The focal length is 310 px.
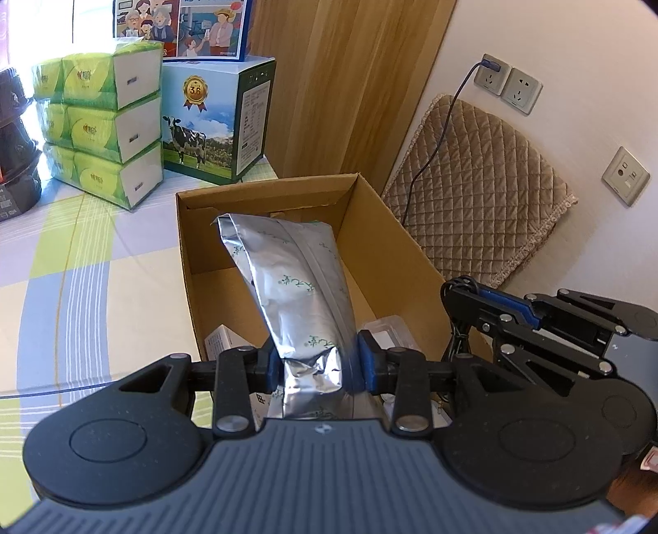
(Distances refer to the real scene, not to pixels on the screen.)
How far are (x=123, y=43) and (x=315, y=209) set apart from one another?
34.6 cm

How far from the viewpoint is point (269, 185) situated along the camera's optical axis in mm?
311

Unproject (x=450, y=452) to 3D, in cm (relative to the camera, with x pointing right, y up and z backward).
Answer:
(2.5, -3.8, -4.8)

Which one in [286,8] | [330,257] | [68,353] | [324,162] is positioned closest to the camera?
[330,257]

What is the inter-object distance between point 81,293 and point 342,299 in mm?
365

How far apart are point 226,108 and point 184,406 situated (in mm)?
420

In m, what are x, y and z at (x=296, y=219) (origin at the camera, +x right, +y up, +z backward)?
(-0.032, 0.051, -0.366)

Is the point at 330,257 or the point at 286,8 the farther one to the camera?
the point at 286,8

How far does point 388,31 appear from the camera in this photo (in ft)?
1.803

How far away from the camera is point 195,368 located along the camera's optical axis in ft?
0.297

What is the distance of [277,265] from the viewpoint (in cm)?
12.9

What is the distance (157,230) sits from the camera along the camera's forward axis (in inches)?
15.88

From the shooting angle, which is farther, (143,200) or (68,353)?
(143,200)

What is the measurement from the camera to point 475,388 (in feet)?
0.234

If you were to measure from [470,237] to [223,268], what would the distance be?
54.2 centimetres

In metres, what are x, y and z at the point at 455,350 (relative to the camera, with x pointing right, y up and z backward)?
(0.088, -0.059, -0.184)

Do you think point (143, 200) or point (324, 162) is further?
point (324, 162)

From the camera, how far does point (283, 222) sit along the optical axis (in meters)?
0.154

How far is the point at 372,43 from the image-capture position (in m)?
0.561

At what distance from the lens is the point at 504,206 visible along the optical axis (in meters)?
0.564

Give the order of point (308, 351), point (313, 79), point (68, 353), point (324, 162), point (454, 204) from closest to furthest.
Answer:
1. point (308, 351)
2. point (68, 353)
3. point (313, 79)
4. point (454, 204)
5. point (324, 162)

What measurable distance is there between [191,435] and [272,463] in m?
0.019

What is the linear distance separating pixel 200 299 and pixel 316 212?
177 millimetres
